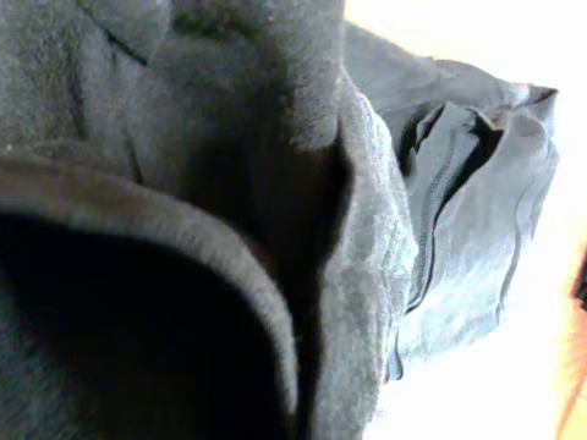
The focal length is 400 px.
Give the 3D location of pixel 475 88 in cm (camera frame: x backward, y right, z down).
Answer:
(-27.8, 12.5, -9.0)

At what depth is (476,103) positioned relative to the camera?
28.4 centimetres

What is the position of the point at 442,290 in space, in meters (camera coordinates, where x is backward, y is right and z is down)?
(-0.331, 0.121, 0.058)

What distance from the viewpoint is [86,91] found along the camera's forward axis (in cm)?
13.2

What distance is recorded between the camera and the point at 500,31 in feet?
0.913

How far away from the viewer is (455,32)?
0.818 feet

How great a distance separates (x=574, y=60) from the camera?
362 millimetres

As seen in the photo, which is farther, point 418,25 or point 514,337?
point 514,337

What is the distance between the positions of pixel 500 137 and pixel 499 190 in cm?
4.9

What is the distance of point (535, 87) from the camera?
0.330 meters

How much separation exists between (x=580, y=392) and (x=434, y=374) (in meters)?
0.710

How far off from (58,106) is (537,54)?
342 millimetres

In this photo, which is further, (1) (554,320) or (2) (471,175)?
(1) (554,320)

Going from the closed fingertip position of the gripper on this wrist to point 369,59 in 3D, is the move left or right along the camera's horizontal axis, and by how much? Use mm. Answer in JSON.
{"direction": "right", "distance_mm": 46}

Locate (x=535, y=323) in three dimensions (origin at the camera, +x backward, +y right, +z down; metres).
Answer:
(-0.524, 0.312, 0.134)

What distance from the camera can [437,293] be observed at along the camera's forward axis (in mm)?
328

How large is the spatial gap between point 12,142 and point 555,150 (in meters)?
0.420

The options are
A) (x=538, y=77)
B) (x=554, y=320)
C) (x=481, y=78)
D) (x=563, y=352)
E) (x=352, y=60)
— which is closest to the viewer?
(x=352, y=60)

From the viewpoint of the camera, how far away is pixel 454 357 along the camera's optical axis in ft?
1.302

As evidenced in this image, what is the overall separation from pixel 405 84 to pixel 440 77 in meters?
0.033

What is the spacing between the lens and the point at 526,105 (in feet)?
1.080

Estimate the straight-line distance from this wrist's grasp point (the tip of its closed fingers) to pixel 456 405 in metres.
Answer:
0.431

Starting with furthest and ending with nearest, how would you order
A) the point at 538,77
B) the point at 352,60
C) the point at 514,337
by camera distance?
1. the point at 514,337
2. the point at 538,77
3. the point at 352,60

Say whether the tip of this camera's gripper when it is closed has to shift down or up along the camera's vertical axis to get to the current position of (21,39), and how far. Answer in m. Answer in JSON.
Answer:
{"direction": "up", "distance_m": 0.092}

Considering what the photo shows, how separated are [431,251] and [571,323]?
1.649ft

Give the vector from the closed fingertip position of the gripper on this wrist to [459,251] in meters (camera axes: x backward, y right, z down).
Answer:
(-0.233, 0.140, -0.009)

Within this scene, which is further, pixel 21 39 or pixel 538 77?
pixel 538 77
